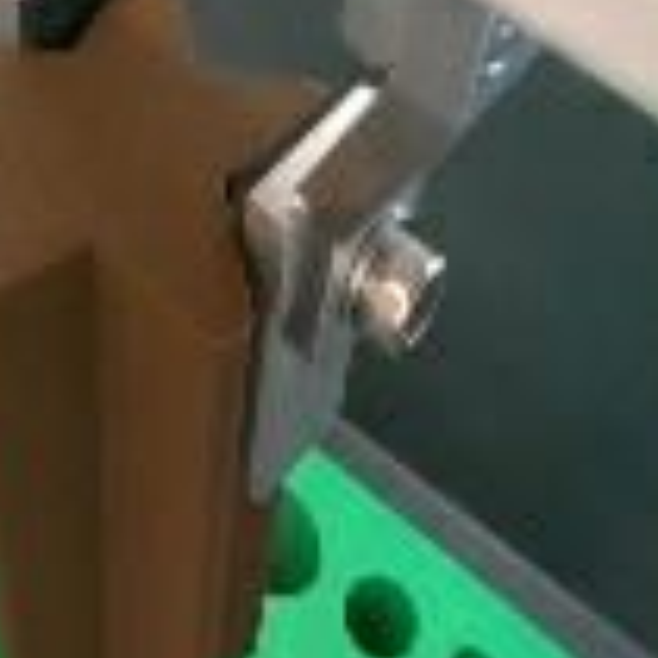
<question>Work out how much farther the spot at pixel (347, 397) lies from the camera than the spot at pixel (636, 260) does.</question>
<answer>3.1 in</answer>
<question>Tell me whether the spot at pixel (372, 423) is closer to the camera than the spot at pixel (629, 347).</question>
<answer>no</answer>
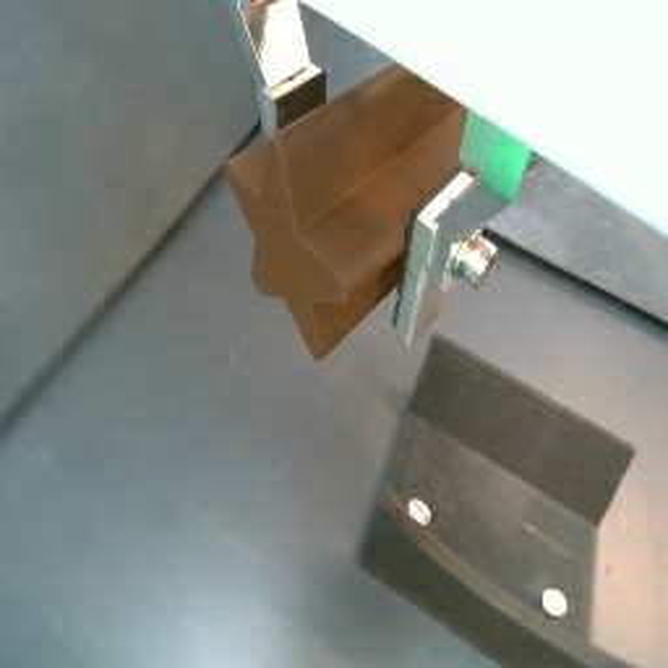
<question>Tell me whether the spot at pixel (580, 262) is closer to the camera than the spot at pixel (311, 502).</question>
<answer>no</answer>
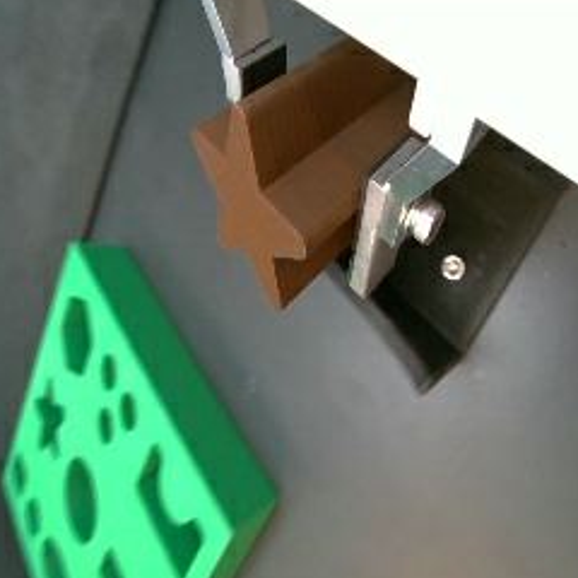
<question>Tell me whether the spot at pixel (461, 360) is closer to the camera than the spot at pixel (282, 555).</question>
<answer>yes</answer>
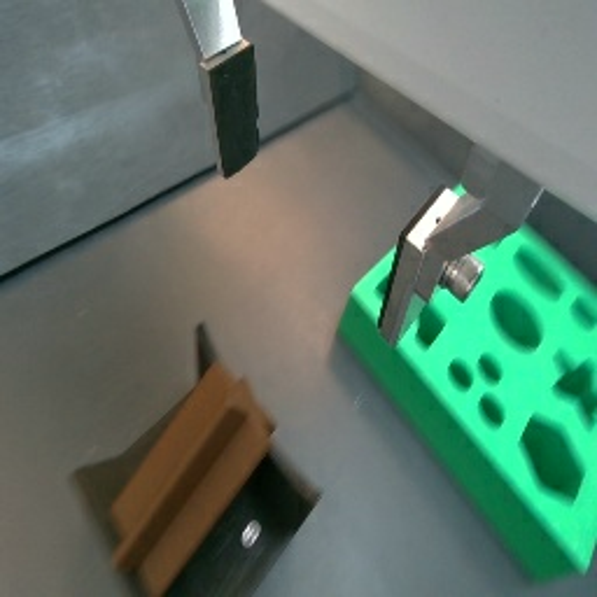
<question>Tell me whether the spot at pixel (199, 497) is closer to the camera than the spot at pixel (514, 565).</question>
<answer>yes</answer>
